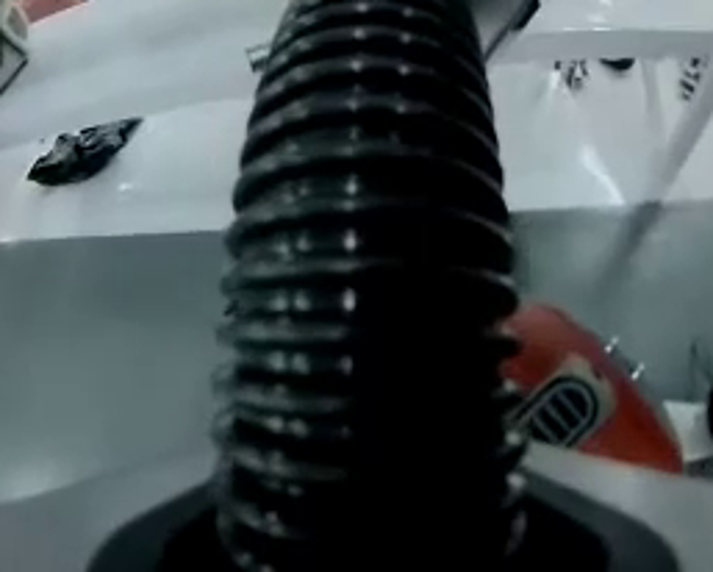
the spot at (159, 340) observed depth: 29.7 inches
the spot at (678, 68) depth estimate: 51.0 inches
the spot at (611, 337) depth estimate: 25.4 inches
camera depth of the spot at (198, 404): 27.2 inches
